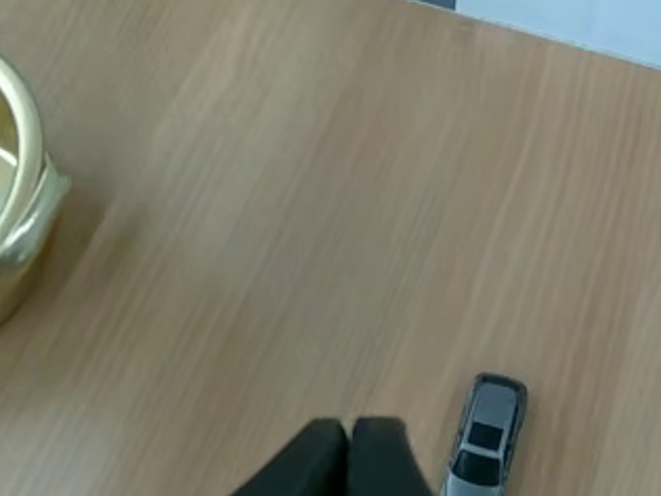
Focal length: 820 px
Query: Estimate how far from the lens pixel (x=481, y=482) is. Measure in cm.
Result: Its depth is about 34.2 centimeters.
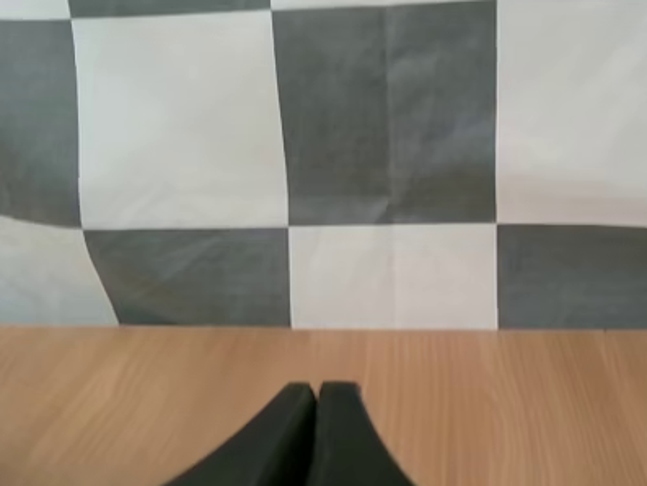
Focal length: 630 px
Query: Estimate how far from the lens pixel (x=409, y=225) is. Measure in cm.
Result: Its depth is about 46.8 centimeters.
